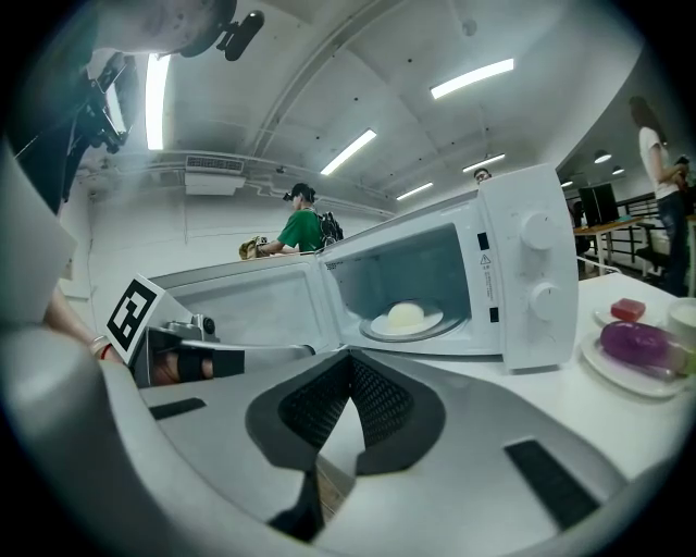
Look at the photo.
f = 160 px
Query: Could you tell me how far apart the bun at (406, 314) and the spot at (298, 289) really are (feet)? Answer in a sentence.
Result: The distance separating the bun at (406, 314) and the spot at (298, 289) is roughly 0.7 ft.
Query: Distance of the bun at (406, 314) from the lens (feet)? Answer in a sentence.
Result: From the viewpoint of this photo, the bun at (406, 314) is 1.0 ft away.
Query: At what distance from the camera does the spot at (255, 220) appear (feet)? Tell me briefly.
Result: The depth at the spot at (255, 220) is 9.5 ft.
Query: Where along the depth axis is the spot at (424, 155), counting from the camera (feet)? Answer in a sentence.
Result: In this image, the depth of the spot at (424, 155) is roughly 12.7 ft.
Query: For the spot at (273, 195) and the spot at (298, 289), which is farther from the camera? Answer in a sentence.
Result: Of the two, the spot at (273, 195) and the spot at (298, 289), the farther is the spot at (273, 195).
Query: Depth estimate for the spot at (392, 178), please. [feet] Answer in a sentence.
Result: From where the picture was taken, the spot at (392, 178) is about 16.4 ft away.
Query: For this image, is the camera closer to the spot at (301, 143) or not, when compared with the spot at (459, 298)? Write 1 for yes and 0 for no.
Result: 0
Query: What is the Euclidean distance between the spot at (392, 178) and the spot at (424, 155) (feet)? Reply in plain English.
Result: Straight-line distance, the spot at (392, 178) to the spot at (424, 155): 4.4 ft.
